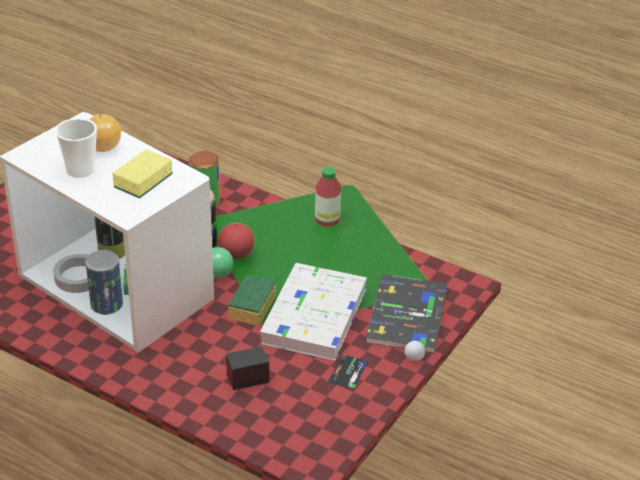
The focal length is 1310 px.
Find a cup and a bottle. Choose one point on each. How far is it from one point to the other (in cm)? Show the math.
Cup: pixel (77, 146), depth ~ 247.9 cm
Bottle: pixel (328, 199), depth ~ 288.0 cm
Gap across the image ~ 48.4 cm
Depth gap = 288.0 - 247.9 = 40.1 cm
Distance = sqrt(gap across the image**2 + depth gap**2) = sqrt(48.4**2 + 40.1**2) = 62.9 cm
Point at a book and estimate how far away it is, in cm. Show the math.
Position in the image: (313, 311)
Edge pixels: (279, 295), (349, 326)
Size in the image = sqrt((349 - 279)**2 + (326 - 295)**2) = 77 px
True size ~ 16.2 cm
Depth = focal length * true size / size in the image = 1310 * 16.2 / 77 = 275.6 cm
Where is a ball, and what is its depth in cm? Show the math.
Position in the image: (221, 263)
Edge pixels: (222, 248), (223, 277)
Size in the image = sqrt((223 - 222)**2 + (277 - 248)**2) = 29 px
True size ~ 6.1 cm
Depth = focal length * true size / size in the image = 1310 * 6.1 / 29 = 275.6 cm
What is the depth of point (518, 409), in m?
3.466
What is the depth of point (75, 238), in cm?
284.8
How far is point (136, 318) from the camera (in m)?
2.543
